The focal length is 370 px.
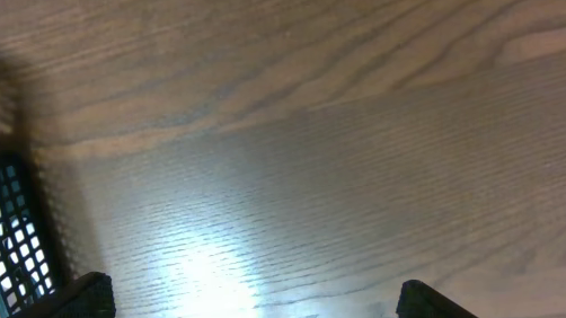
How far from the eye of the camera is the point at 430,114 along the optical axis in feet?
0.977

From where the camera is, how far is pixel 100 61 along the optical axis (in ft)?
0.918

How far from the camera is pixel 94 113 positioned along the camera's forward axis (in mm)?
288

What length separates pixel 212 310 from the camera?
12.86 inches

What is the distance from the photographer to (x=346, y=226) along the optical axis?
0.315 meters

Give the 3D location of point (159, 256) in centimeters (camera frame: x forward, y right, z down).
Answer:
(31.5, -11.0, 8.7)

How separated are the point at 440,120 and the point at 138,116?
241 millimetres

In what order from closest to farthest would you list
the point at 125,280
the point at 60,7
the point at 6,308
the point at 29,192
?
the point at 6,308 → the point at 60,7 → the point at 29,192 → the point at 125,280

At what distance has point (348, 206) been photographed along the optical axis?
0.311 m

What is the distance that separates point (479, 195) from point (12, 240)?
375 millimetres

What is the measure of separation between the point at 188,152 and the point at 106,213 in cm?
9.3

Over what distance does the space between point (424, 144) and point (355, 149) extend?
5.5 centimetres

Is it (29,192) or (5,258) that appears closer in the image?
(5,258)

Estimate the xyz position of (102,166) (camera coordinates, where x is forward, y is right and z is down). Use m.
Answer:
(0.297, -0.153, 0.006)

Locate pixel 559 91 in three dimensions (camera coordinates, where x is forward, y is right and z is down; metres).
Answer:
(0.298, 0.211, -0.051)

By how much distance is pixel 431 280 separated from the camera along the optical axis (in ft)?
1.072

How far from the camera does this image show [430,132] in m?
0.301

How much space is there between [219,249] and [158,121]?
122 mm

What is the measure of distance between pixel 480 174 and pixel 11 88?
389mm

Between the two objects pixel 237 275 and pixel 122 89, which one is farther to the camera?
pixel 237 275

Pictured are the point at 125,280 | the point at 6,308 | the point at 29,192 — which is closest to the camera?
the point at 6,308

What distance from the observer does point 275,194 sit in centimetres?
30.7

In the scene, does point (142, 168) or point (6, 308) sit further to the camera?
point (142, 168)
